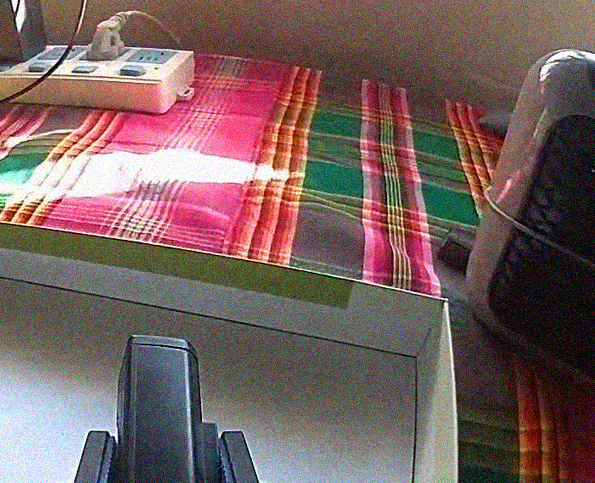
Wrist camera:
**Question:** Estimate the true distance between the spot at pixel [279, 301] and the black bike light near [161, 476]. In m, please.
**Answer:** 0.113

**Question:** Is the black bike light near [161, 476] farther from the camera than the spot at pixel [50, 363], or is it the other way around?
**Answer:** spot at pixel [50, 363]

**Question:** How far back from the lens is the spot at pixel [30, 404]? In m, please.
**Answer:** 0.168

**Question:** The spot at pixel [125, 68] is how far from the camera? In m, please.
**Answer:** 0.353

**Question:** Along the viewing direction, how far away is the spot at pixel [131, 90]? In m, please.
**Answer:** 0.352

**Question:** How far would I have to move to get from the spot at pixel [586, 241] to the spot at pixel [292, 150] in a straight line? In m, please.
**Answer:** 0.203

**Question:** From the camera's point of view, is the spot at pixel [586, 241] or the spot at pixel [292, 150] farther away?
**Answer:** spot at pixel [292, 150]

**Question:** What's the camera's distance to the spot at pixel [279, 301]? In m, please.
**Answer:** 0.202

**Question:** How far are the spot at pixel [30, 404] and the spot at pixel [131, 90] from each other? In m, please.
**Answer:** 0.252

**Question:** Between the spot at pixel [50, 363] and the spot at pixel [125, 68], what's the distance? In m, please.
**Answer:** 0.247

